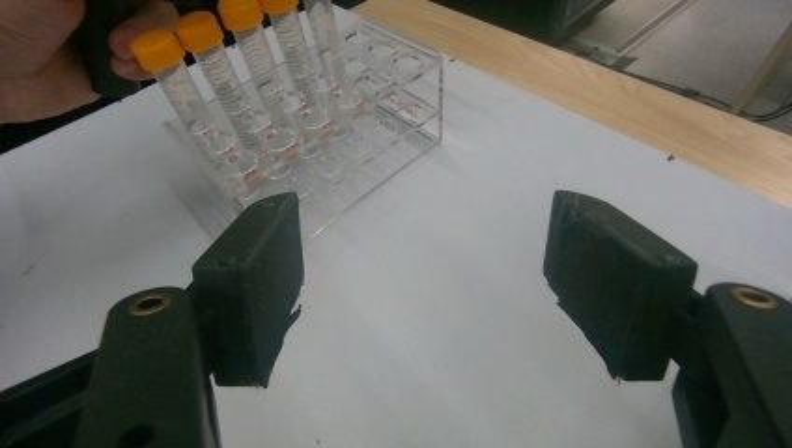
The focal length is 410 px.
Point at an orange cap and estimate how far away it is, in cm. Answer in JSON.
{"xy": [157, 51], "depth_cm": 19.2}
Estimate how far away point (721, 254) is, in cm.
22.9
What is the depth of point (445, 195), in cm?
27.6
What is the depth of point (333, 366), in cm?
21.2
